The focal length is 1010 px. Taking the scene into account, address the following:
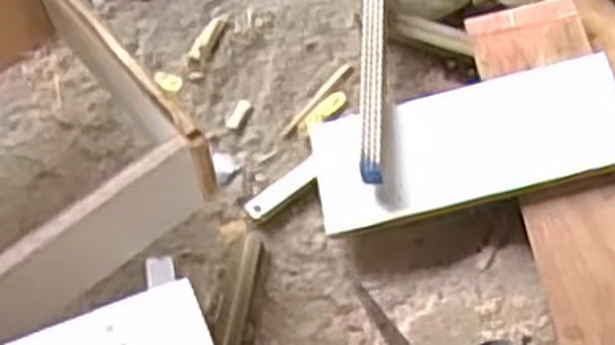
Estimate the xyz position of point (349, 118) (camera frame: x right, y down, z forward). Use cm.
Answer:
(3.6, -4.7, 88.2)

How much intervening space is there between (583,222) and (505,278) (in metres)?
0.079

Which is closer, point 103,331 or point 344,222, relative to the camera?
point 103,331

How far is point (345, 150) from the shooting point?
0.868m

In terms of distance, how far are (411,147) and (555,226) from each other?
14.3 centimetres

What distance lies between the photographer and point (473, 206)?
85.8cm

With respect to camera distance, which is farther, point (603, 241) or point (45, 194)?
point (45, 194)

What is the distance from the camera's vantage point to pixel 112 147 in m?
0.910

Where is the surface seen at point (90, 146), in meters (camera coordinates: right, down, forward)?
(-0.191, -0.023, 0.910)

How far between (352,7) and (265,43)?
0.091 m

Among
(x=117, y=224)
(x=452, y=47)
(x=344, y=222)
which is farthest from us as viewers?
(x=452, y=47)

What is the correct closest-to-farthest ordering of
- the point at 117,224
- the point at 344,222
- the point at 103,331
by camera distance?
1. the point at 103,331
2. the point at 117,224
3. the point at 344,222

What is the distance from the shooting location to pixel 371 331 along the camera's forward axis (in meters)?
0.820

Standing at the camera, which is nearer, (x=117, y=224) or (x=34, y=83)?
(x=117, y=224)

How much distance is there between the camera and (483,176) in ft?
2.790

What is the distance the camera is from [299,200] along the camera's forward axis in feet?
2.851

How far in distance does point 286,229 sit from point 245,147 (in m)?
0.093

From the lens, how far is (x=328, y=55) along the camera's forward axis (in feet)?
3.104

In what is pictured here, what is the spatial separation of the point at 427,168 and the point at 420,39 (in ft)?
0.474

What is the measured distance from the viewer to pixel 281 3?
972mm

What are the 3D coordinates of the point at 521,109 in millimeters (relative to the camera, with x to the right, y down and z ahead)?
(185, -54, 862)

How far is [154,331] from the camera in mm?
557

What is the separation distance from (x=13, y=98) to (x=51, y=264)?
0.267 m
